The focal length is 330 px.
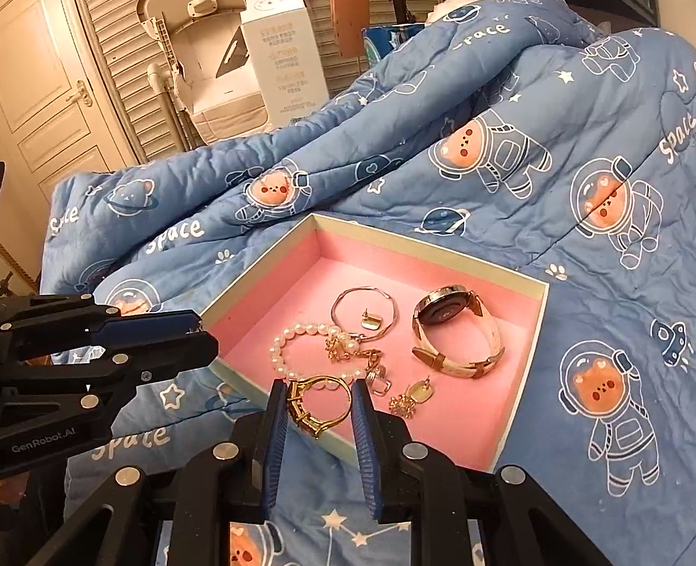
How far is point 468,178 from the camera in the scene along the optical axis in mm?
281

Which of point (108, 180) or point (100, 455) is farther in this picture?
point (108, 180)

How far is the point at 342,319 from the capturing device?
0.25 metres

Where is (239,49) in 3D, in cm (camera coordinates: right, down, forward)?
(-19.4, -45.7, 49.0)

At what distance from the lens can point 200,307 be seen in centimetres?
26.8

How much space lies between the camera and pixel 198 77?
1.01m

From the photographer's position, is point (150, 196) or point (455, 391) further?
point (150, 196)

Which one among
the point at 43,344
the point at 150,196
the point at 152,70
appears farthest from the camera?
the point at 152,70

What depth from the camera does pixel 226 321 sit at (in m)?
0.23

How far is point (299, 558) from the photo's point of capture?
0.427 feet

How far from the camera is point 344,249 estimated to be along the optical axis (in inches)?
11.16

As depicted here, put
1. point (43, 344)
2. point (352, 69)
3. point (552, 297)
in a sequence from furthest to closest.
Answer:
point (352, 69) > point (552, 297) > point (43, 344)

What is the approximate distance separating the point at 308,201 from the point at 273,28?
1.157 ft

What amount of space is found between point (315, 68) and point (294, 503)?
0.59 metres

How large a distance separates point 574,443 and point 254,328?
0.820 feet

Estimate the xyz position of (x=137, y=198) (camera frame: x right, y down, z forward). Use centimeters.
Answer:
(-21.8, -9.4, 28.6)

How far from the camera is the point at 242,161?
32.6 centimetres

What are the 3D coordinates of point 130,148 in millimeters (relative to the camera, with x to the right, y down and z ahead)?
(-946, -622, 1136)

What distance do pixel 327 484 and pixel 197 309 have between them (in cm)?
18.5

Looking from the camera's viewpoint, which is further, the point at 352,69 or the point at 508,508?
the point at 352,69

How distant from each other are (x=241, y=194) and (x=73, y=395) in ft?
0.94

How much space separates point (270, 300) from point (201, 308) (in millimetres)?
65

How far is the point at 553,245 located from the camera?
0.26m
